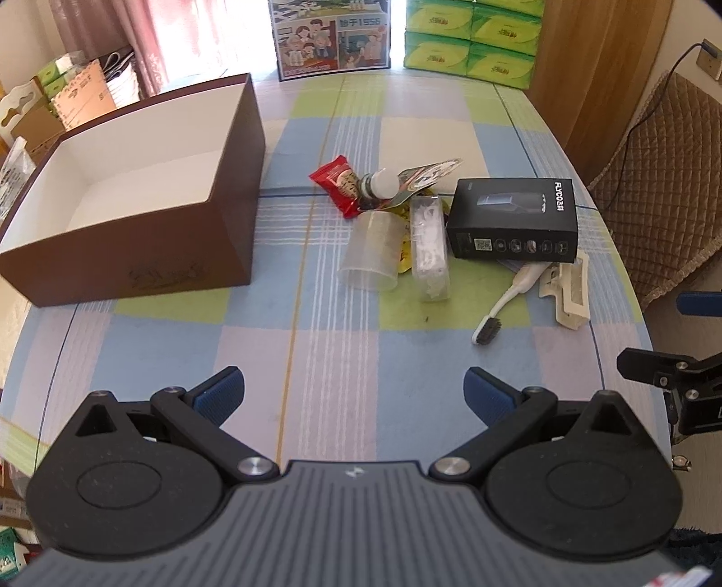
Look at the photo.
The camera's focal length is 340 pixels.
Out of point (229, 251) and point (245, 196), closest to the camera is point (229, 251).
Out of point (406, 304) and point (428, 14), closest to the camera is point (406, 304).
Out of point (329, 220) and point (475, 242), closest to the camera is point (475, 242).
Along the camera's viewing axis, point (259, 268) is 13 inches out.
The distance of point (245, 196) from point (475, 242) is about 9 inches.
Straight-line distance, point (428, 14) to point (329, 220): 19 inches.
